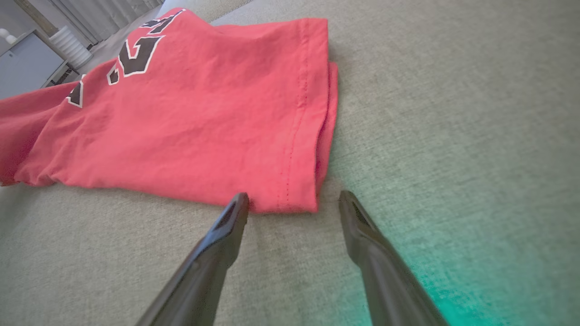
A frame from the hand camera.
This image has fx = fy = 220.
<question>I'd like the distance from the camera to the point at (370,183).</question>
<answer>~0.097 metres</answer>
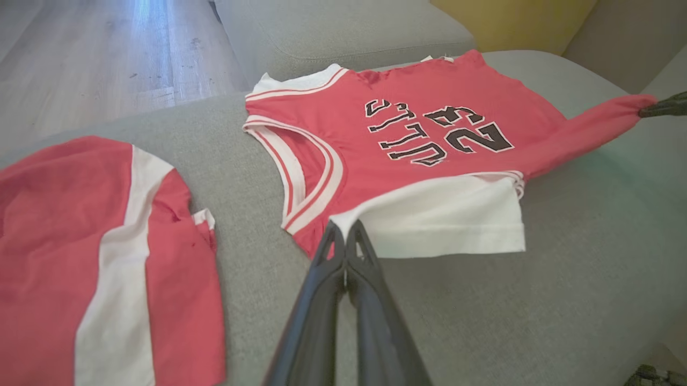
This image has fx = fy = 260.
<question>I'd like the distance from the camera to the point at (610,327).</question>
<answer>~0.217 metres</answer>
